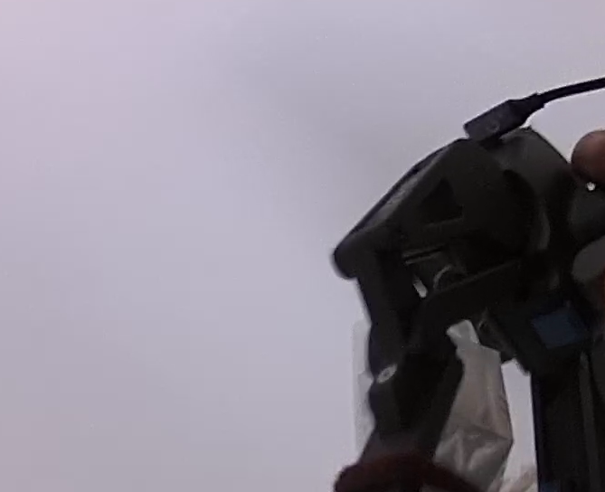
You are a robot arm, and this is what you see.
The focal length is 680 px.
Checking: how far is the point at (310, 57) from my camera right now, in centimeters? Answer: 97.8 cm.
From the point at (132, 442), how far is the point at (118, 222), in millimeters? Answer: 244 mm.
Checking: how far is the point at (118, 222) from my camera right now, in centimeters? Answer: 71.5 cm.
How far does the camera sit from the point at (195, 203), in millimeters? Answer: 757 mm.
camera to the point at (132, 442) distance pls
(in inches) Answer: 23.2 in.
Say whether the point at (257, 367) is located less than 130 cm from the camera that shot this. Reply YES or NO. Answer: YES.
